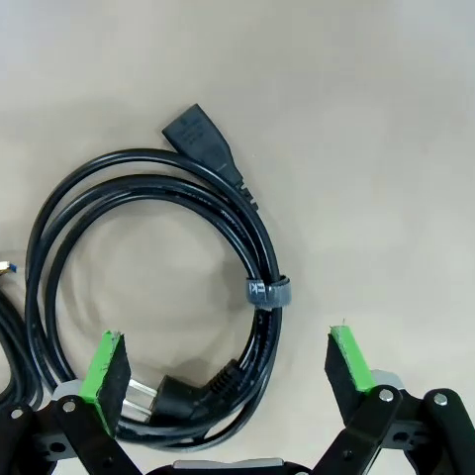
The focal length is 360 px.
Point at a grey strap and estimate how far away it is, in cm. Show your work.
Location: (273, 296)
Edge pixels: (247, 295), (290, 291)
Apparent size = √((290 − 247)² + (295 − 291)²) = 43 px
Physical size ≈ 2.0 cm
Depth = focal length × physical size ÷ apparent size = 360 × 2.0 ÷ 43 = 16.7 cm
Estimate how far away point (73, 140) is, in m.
0.183
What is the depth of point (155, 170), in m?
0.187
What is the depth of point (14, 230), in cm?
19.1
